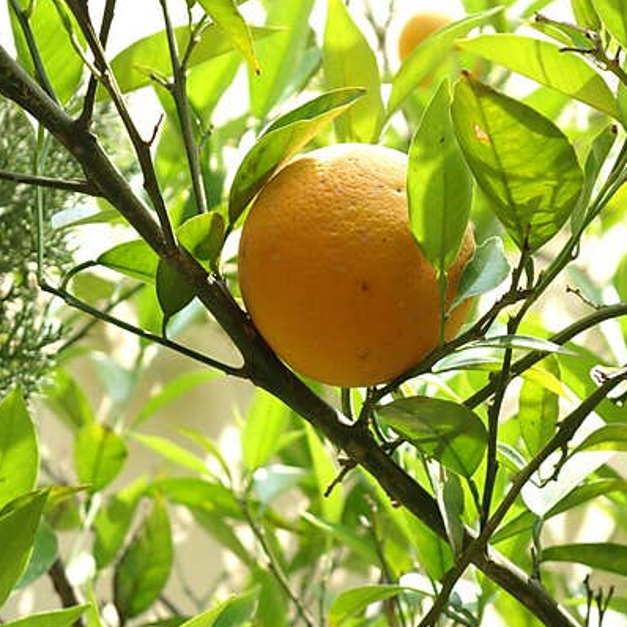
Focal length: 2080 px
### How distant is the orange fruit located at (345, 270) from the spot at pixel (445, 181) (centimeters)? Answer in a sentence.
It comes to 3.7 cm.

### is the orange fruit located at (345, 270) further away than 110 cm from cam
No

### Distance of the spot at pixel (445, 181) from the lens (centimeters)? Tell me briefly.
About 58.5 cm from the camera.

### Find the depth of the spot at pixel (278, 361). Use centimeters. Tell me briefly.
Estimated at 61.2 cm.

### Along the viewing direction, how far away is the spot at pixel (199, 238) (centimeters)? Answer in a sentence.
Its depth is about 59.8 cm.

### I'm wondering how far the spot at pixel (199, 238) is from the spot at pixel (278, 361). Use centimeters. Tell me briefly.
About 4.4 cm apart.

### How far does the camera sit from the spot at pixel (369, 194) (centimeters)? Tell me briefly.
Close to 60.4 cm.

